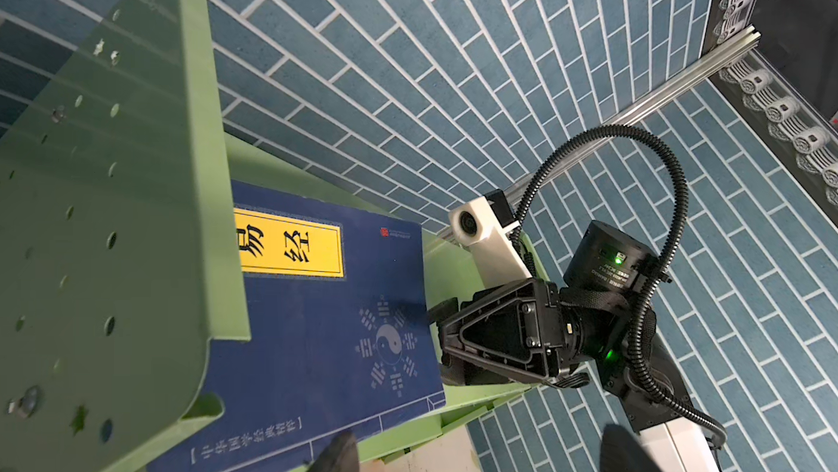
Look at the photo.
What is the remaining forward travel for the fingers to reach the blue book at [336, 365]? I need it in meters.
0.110

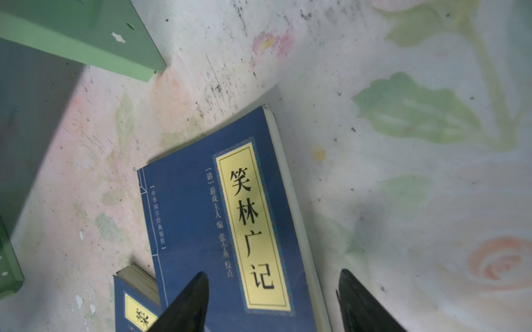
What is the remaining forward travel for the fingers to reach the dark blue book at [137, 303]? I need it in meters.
0.042

